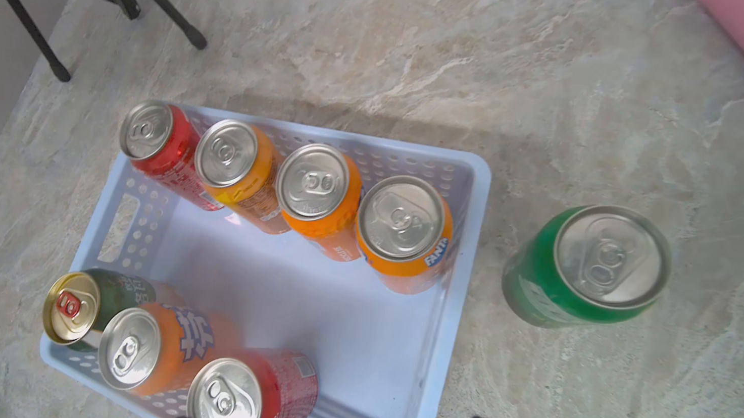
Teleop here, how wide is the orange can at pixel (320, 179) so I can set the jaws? 5.8 cm
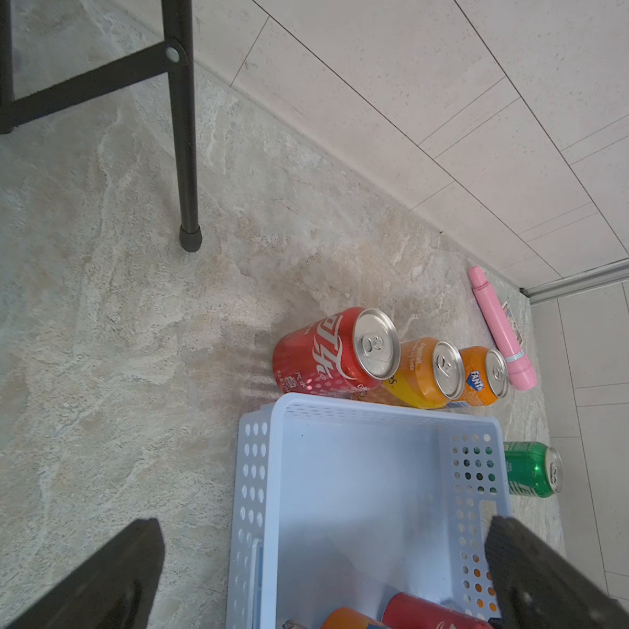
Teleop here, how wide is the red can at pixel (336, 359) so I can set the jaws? 6.0 cm
